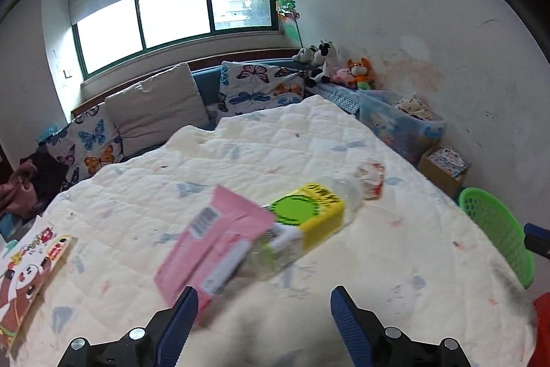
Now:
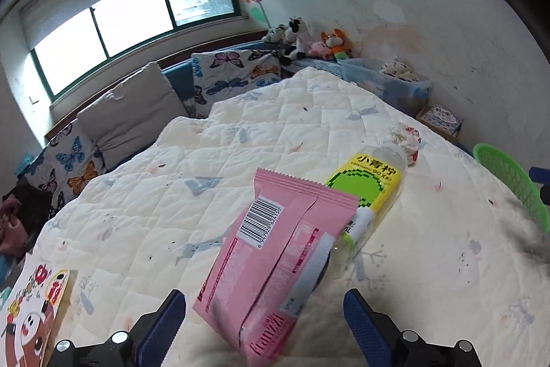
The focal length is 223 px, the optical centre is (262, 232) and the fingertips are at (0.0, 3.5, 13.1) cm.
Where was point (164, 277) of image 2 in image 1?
[141, 255]
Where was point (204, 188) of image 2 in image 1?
[190, 192]
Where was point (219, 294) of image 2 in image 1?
[170, 270]
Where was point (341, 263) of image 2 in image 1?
[265, 267]
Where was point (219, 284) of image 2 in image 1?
[172, 263]
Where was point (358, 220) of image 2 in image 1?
[283, 235]
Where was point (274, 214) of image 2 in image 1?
[214, 219]
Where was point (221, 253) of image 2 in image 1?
[178, 241]
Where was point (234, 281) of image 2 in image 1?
[179, 262]
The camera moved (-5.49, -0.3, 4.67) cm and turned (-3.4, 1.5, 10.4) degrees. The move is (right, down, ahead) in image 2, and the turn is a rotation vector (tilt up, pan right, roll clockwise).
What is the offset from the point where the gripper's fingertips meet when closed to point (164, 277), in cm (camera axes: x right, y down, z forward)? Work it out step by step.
In image 1: (141, 255)
Lens distortion: too large to triangulate
Depth ≈ 19.9 cm
Right of the camera ≈ -9.6 cm
Down from the camera ≈ 4.4 cm
From the fingertips = (right, down, depth) − fingertips = (-9.6, 4.4, 19.9) − (0.0, 3.5, 13.1) = (-9.6, 0.9, 6.8) cm
Is that point where the fingertips would close? no
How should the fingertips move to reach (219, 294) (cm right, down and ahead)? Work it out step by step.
In image 1: (170, 270)
Lens distortion: too large to triangulate
Depth ≈ 14.3 cm
Right of the camera ≈ -2.9 cm
Down from the camera ≈ 4.1 cm
From the fingertips = (right, down, depth) − fingertips = (-2.9, 4.1, 14.3) − (0.0, 3.5, 13.1) = (-2.9, 0.6, 1.2) cm
Is that point where the fingertips would close? maybe
